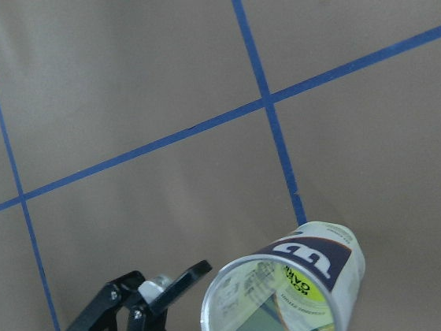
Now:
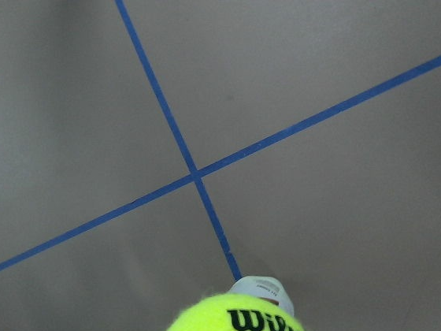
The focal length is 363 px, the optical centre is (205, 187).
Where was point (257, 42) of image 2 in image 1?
out of view
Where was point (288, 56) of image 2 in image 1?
out of view
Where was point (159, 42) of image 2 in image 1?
out of view
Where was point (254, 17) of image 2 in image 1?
out of view
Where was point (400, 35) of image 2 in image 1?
out of view
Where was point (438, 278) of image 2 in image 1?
out of view
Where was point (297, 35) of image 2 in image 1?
out of view
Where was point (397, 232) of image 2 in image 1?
out of view
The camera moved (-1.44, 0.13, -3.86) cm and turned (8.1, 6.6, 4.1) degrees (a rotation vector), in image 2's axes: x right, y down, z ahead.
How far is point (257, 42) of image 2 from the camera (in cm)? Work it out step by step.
Match in image 1: out of view, so can't triangulate
Depth ≈ 43.7 cm
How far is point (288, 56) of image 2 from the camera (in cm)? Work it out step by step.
Match in image 1: out of view, so can't triangulate
Depth ≈ 42.6 cm
